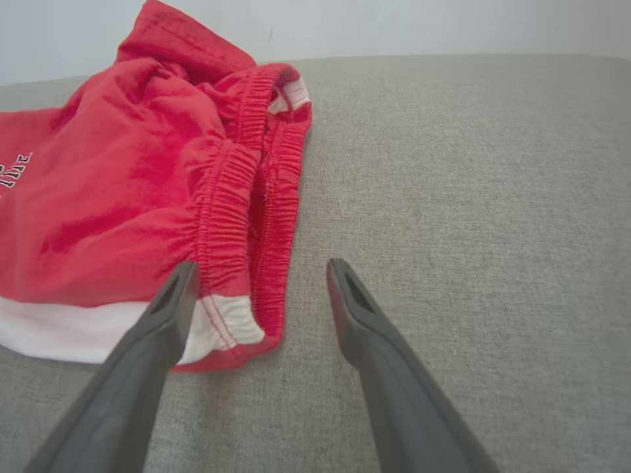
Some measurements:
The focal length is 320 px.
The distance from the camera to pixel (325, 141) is two hundred twenty-two millimetres.
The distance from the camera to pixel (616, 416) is one hundred sixteen millimetres.
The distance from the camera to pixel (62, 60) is five hundred thirty-nine millimetres.
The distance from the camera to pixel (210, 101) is one hundred eighty millimetres.
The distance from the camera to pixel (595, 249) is one hundred sixty-two millimetres.
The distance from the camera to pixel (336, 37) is five hundred twenty millimetres.
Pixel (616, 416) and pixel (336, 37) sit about five hundred fifty-eight millimetres from each other.
